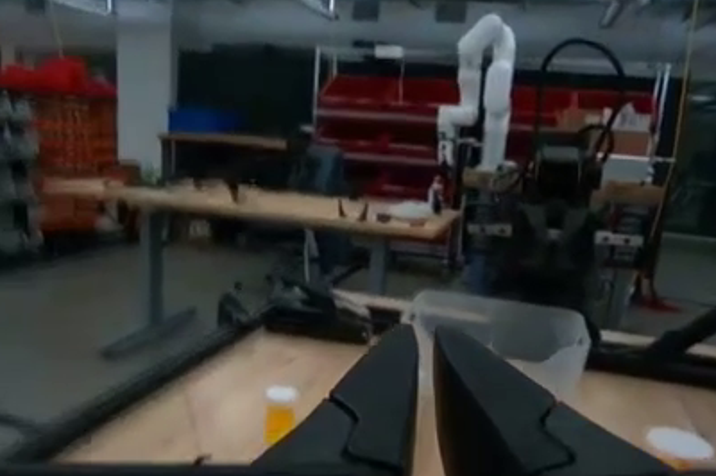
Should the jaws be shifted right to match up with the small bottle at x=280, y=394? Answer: No
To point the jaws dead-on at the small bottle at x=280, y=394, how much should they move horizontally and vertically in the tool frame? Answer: Move the gripper 9.3 cm to the left and 20.7 cm down.
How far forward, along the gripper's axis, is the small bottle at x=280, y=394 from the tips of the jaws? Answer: 30.5 cm in the pointing direction.
